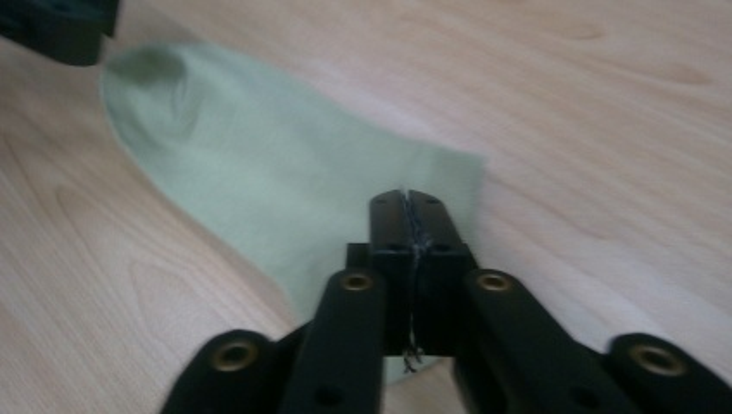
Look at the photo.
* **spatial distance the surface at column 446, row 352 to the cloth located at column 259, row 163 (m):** 0.12
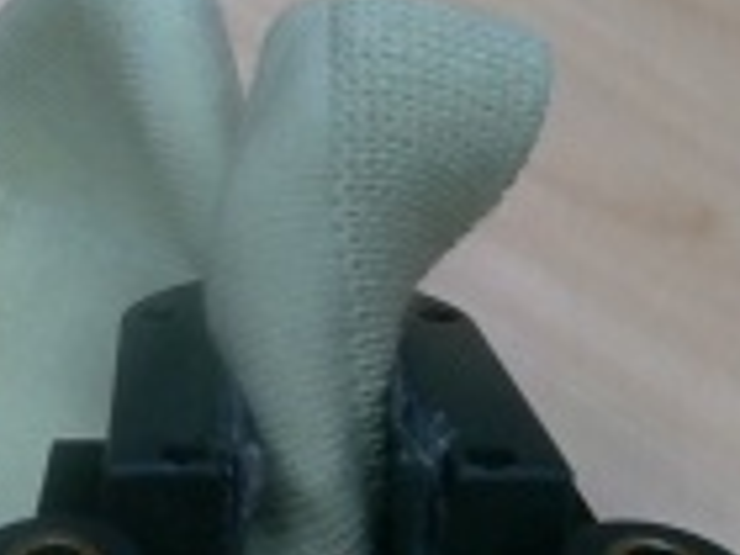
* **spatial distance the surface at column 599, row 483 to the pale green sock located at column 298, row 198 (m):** 0.13
